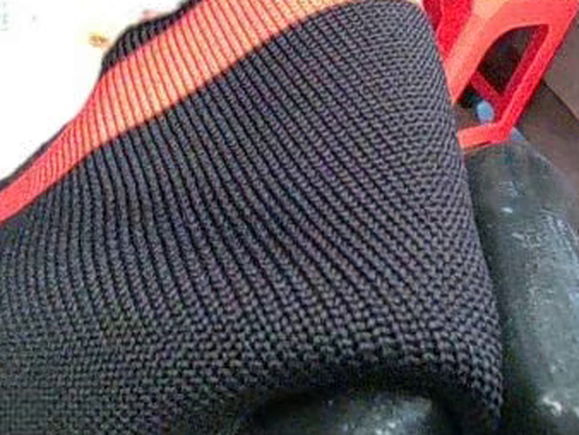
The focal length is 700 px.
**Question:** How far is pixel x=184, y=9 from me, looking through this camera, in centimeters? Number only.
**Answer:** 8.6

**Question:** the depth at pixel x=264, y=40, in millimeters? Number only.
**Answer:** 74

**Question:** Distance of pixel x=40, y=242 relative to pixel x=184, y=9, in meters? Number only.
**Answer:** 0.032

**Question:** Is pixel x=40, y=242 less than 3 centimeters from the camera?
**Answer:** no

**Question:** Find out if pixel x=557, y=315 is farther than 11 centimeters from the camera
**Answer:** no

